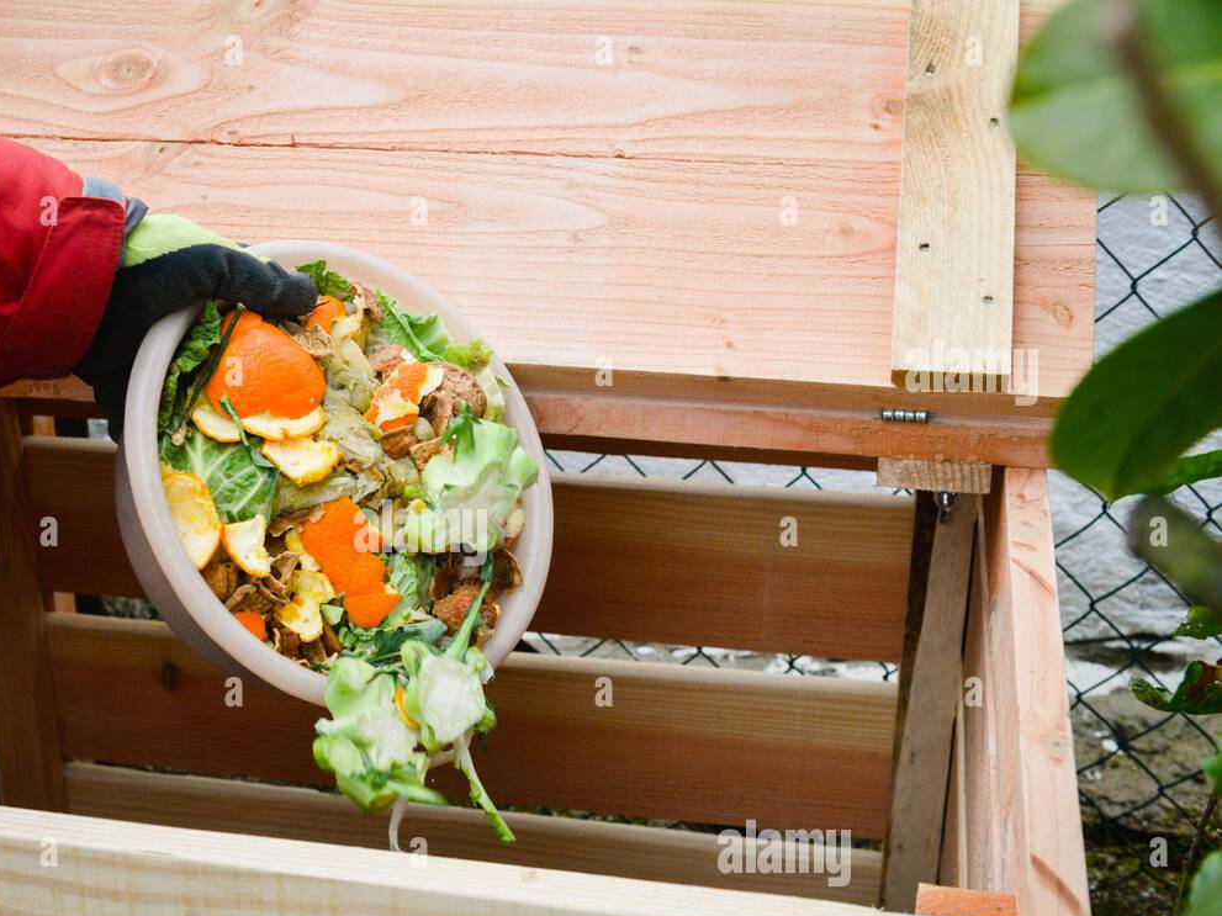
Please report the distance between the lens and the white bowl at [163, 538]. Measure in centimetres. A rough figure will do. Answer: It's about 124 centimetres away.
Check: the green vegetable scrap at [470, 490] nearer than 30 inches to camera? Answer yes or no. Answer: No
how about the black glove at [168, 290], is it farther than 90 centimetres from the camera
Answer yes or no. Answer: Yes
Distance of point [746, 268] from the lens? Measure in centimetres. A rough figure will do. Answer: Somewhere near 137 centimetres.
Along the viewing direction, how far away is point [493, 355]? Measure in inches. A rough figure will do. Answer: About 53 inches.
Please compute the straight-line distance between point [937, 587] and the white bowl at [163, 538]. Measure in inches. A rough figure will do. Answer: Roughly 22 inches in a straight line.
